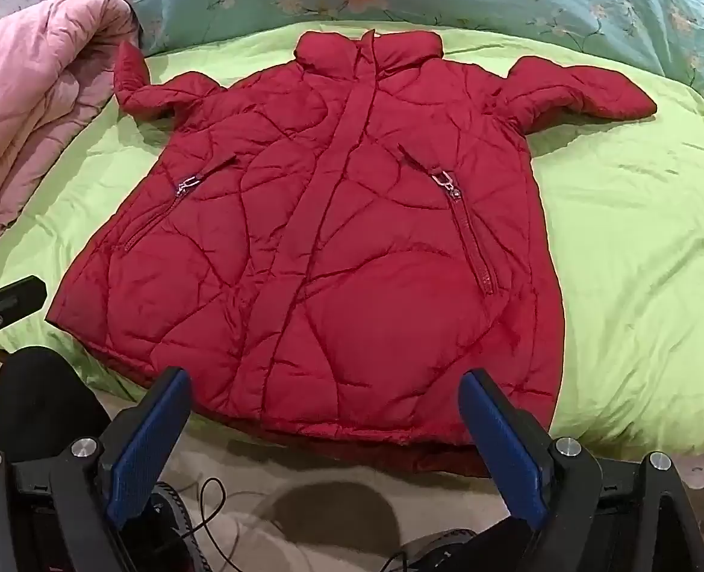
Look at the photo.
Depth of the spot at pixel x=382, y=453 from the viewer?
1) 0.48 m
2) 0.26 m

2

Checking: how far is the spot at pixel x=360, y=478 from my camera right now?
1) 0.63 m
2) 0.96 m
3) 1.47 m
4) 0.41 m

1

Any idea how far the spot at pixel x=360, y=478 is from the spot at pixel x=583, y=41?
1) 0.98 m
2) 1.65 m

1

